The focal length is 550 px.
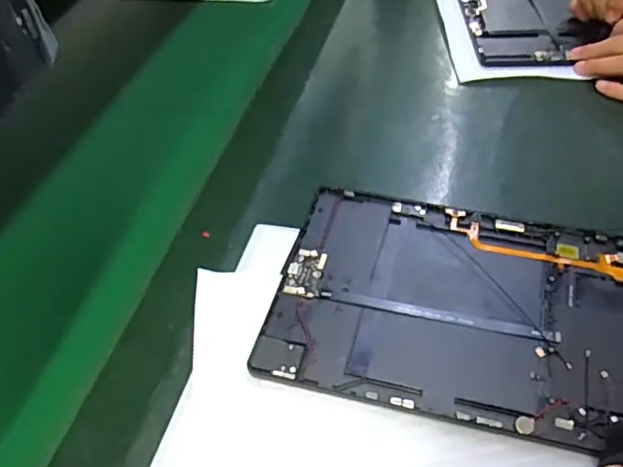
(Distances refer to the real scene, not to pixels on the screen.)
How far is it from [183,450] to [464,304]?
186mm

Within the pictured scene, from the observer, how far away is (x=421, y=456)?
0.29 meters

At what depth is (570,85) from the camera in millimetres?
520

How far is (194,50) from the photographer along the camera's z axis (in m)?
0.59

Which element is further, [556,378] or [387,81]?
[387,81]

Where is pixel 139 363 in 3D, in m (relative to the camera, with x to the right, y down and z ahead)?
(-0.103, 0.079, 0.347)

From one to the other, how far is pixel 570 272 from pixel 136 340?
28.6 cm

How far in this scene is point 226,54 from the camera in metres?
0.58

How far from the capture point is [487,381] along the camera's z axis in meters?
0.31

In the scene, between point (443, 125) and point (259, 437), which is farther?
point (443, 125)

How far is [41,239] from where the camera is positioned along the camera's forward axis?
1.414ft

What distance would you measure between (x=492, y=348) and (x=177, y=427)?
0.19 meters

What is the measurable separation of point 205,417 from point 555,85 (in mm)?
440

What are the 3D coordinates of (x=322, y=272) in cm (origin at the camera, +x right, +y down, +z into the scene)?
(0.8, 2.6, 37.2)

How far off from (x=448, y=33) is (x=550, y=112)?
0.16m

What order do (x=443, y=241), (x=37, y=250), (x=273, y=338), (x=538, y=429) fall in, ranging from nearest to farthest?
(x=538, y=429), (x=273, y=338), (x=443, y=241), (x=37, y=250)

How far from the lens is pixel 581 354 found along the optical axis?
31.3cm

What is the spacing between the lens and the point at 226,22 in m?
0.64

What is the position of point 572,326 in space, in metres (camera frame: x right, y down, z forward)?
(0.163, 0.058, 0.327)

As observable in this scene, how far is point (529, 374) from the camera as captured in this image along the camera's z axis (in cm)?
31.3

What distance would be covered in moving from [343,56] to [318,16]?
95 mm

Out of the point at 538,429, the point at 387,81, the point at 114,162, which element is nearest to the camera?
the point at 538,429

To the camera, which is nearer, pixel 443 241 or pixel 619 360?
pixel 619 360
